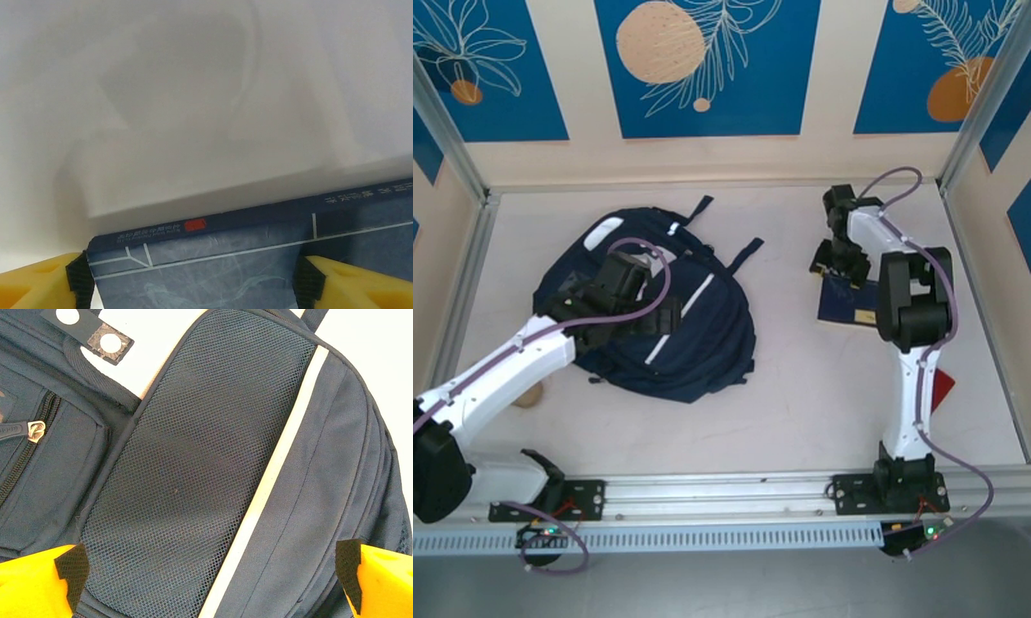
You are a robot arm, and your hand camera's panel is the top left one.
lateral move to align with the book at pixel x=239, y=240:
1.2 centimeters right
